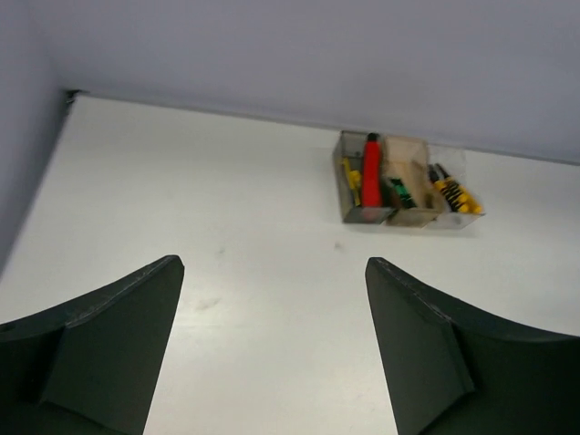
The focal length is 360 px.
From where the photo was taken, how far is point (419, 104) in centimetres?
69.4

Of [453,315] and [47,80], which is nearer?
[453,315]

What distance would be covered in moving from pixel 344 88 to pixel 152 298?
621 mm

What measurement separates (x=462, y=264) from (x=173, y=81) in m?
0.618

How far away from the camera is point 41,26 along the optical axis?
563 millimetres

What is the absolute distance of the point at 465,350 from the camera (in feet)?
0.226

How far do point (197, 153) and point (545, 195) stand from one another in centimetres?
72.3

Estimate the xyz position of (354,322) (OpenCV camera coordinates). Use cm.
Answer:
(9.8, 15.9, 54.0)

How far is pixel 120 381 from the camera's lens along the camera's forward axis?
0.314ft

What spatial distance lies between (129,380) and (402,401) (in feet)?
0.266

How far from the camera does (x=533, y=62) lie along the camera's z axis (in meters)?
0.605

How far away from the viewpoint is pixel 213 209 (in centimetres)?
59.0

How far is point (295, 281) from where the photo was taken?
554mm

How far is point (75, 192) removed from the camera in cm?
55.8

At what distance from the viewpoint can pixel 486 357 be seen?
0.062 metres

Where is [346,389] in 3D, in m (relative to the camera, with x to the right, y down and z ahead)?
(0.078, 0.239, 0.489)

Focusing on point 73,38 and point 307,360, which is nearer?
point 307,360

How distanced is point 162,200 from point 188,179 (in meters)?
0.058

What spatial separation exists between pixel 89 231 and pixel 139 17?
1.111ft

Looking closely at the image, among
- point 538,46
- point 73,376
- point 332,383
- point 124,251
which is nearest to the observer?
point 73,376

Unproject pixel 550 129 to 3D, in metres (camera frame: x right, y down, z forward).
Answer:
(0.545, -0.183, 0.745)

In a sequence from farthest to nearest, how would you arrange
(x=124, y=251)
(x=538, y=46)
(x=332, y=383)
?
1. (x=538, y=46)
2. (x=124, y=251)
3. (x=332, y=383)

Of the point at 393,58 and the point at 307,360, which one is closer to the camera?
the point at 307,360
